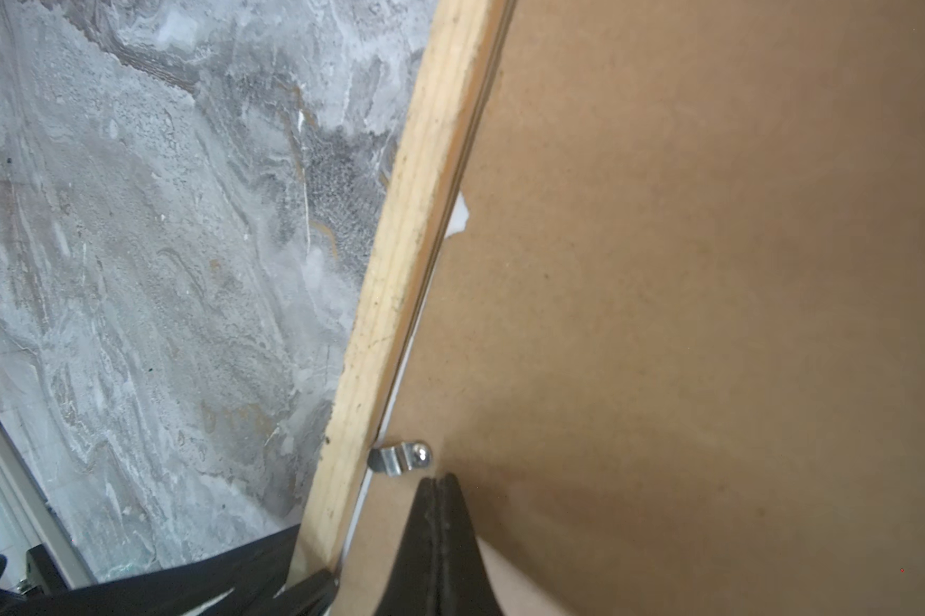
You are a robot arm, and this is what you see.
Lining up with the backing board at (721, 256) — what's the left/right and up/down move for the gripper, in cm?

5.6 cm to the right / 6.3 cm up.

Tell me the horizontal and vertical moves to align the end effector with the clip. Give it in cm.

0.9 cm to the left / 0.0 cm up.

In the direction the gripper is pointing, how far off is the clip, in cm?

1.1 cm.

